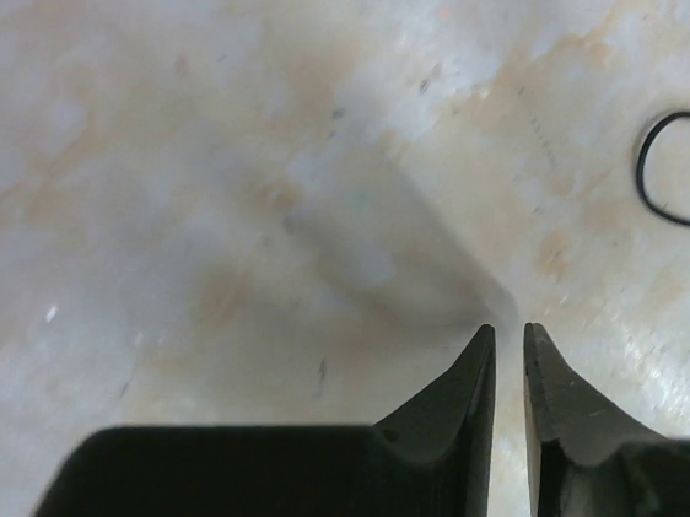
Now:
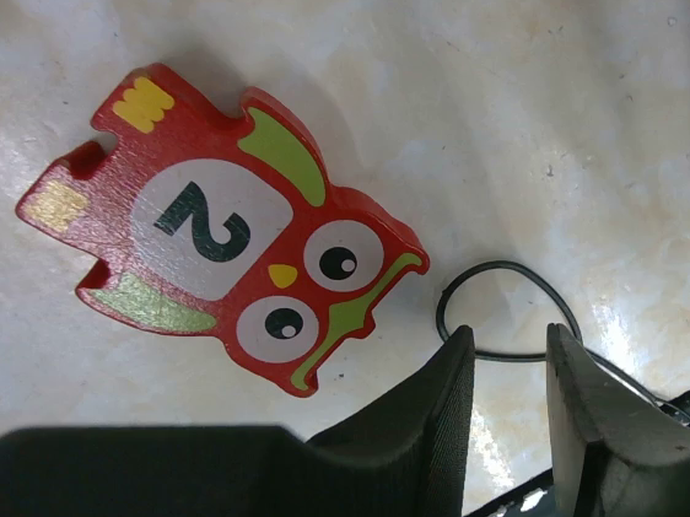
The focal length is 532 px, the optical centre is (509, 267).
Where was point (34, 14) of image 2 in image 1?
out of view
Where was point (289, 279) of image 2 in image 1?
out of view
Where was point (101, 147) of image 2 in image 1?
out of view
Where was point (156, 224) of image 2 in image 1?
out of view
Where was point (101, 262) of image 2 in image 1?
out of view
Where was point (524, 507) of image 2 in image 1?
out of view
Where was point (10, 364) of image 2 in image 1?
out of view
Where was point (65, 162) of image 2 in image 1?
out of view
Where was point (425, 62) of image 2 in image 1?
out of view
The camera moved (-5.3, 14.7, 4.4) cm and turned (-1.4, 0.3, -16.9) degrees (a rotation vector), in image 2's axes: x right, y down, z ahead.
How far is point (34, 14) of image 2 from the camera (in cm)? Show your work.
Same point in image 1: out of view, so can't triangulate
Depth by eye ≈ 9.9 cm
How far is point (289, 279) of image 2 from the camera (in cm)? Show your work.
Same point in image 1: out of view, so can't triangulate
Depth by eye ≈ 11.7 cm
